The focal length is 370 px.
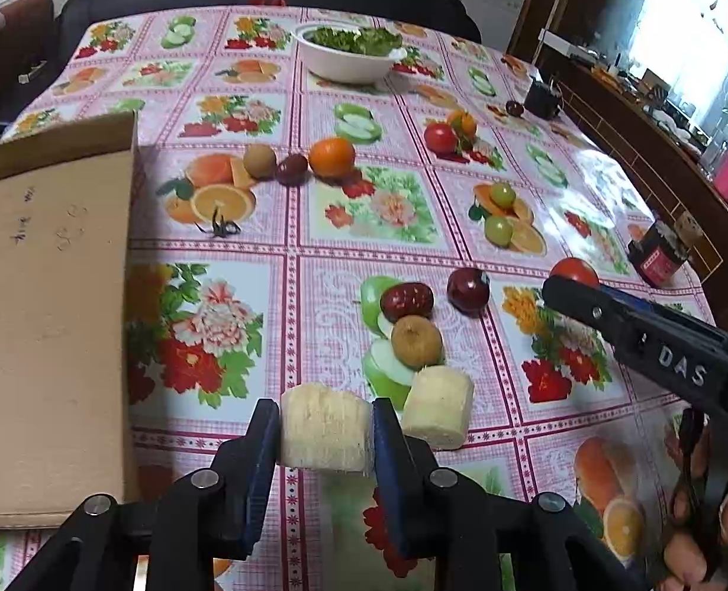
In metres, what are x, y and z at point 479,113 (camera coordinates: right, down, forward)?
(0.162, -0.248, 0.440)

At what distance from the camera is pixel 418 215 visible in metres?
0.273

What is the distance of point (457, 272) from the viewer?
220 mm

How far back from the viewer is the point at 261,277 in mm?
206

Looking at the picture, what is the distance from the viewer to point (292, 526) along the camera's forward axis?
129 millimetres

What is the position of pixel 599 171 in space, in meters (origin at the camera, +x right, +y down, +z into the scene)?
(0.358, -0.188, 0.443)

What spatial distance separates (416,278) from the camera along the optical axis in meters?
0.233

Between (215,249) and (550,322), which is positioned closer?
(215,249)

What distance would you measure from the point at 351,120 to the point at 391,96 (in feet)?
0.332

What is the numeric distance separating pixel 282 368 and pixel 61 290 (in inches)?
5.53

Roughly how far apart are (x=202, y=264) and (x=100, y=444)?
119 mm

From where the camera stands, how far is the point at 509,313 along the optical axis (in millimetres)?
234

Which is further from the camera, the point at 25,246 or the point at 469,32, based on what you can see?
the point at 469,32

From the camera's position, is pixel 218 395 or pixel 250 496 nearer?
pixel 250 496

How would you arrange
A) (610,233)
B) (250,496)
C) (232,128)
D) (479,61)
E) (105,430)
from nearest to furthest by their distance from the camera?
(250,496) → (105,430) → (232,128) → (610,233) → (479,61)

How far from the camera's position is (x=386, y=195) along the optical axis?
0.918 feet

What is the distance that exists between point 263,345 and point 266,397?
2.8 centimetres

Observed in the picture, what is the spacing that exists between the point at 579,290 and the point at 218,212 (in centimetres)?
22.3

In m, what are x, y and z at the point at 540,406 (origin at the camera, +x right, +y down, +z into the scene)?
(0.107, 0.064, 0.194)

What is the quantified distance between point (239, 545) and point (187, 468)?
9.3cm

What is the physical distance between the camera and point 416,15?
1.207 m

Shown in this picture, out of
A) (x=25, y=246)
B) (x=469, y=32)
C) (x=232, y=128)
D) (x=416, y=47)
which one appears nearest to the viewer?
(x=25, y=246)

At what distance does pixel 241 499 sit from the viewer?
0.069 meters
